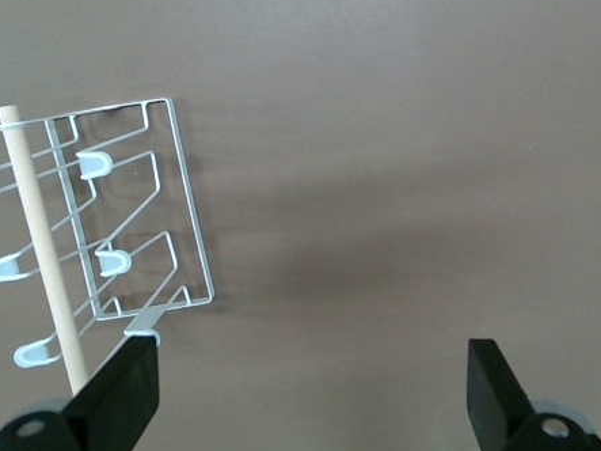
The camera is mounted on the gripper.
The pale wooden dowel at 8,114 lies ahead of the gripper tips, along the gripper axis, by 8.6 in.
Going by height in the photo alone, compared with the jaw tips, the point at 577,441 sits lower.
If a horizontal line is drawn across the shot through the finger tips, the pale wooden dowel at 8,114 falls above it.
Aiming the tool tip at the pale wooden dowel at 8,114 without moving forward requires 9.2 in left and 2.7 in up.
